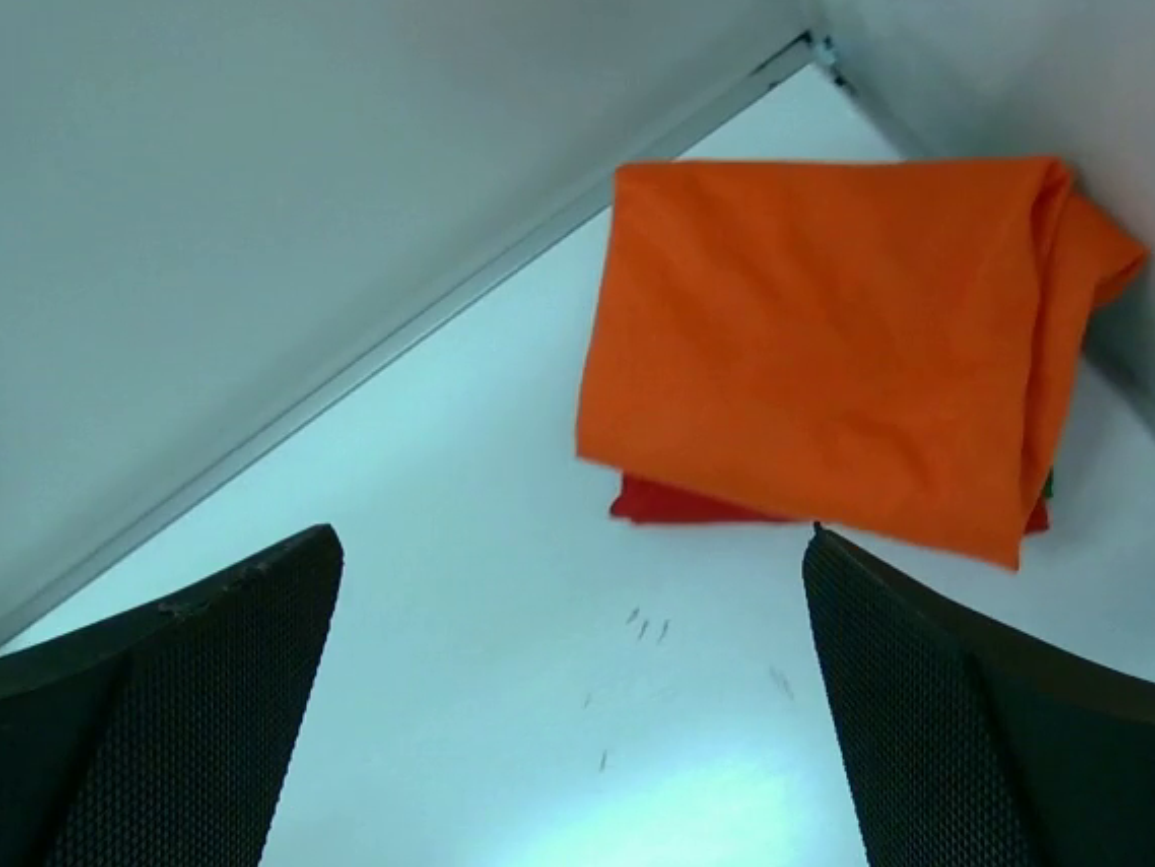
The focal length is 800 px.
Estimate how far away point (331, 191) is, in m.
0.54
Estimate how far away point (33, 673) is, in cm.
8.0
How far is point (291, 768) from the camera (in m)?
0.57
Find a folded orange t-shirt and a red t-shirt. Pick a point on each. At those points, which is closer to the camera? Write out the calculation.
Folded orange t-shirt: at (827, 350), depth ≈ 41.1 cm
Red t-shirt: at (674, 502), depth ≈ 47.5 cm
Depths: 41.1 < 47.5
Closer: folded orange t-shirt
